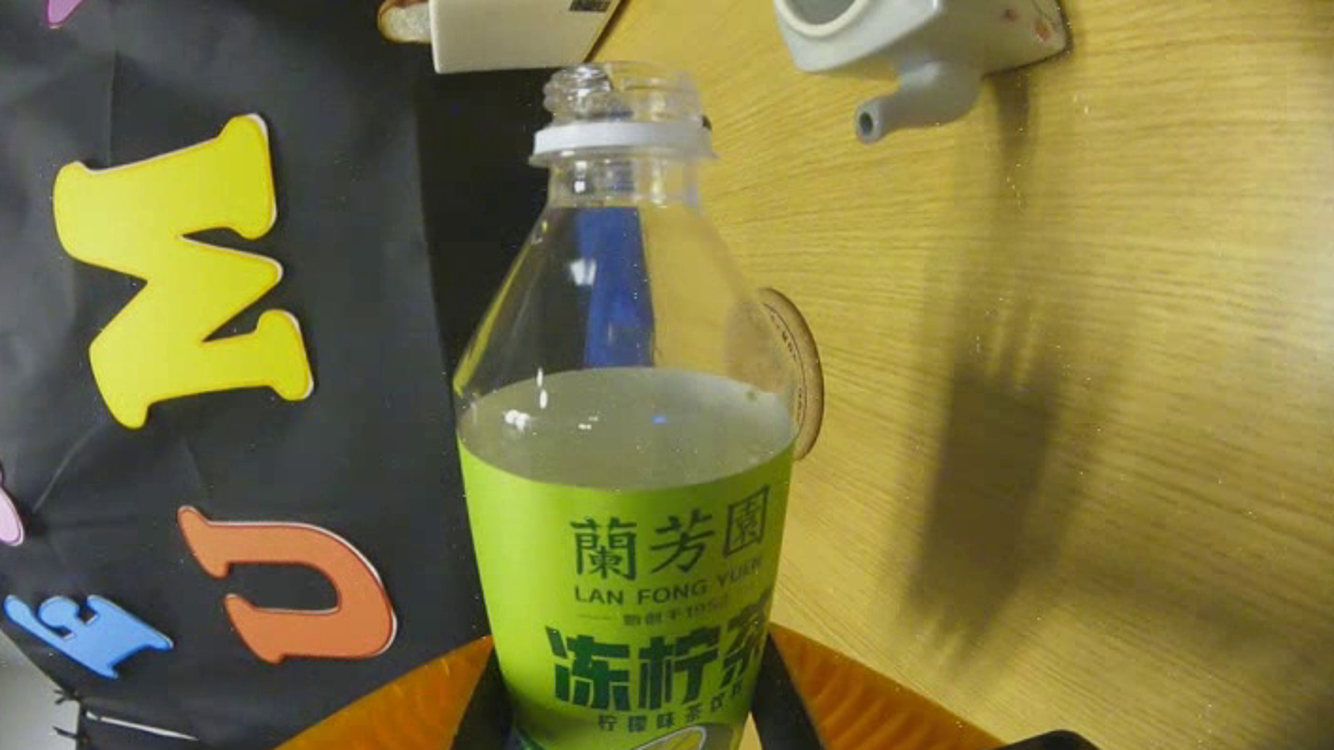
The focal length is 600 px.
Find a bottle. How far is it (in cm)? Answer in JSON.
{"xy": [626, 427], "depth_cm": 8.0}
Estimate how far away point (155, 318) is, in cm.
49.5
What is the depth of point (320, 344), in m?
0.555
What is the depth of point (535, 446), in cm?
8.2
